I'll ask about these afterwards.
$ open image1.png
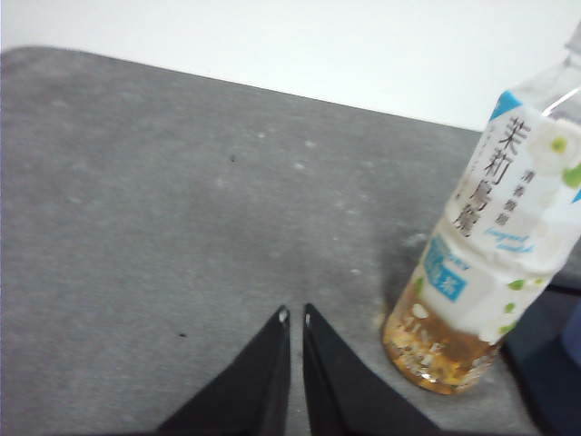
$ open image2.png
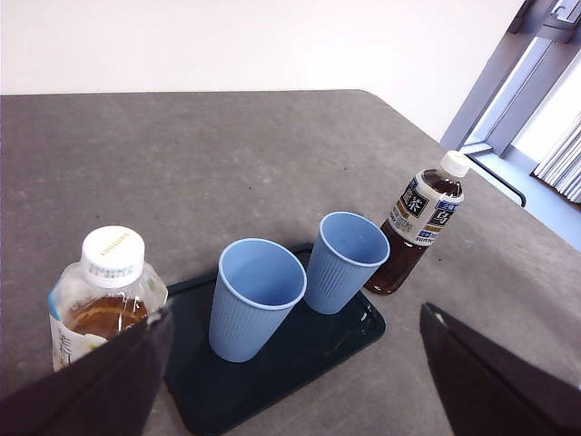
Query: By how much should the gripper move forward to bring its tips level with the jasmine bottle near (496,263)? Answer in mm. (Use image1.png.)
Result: 74 mm
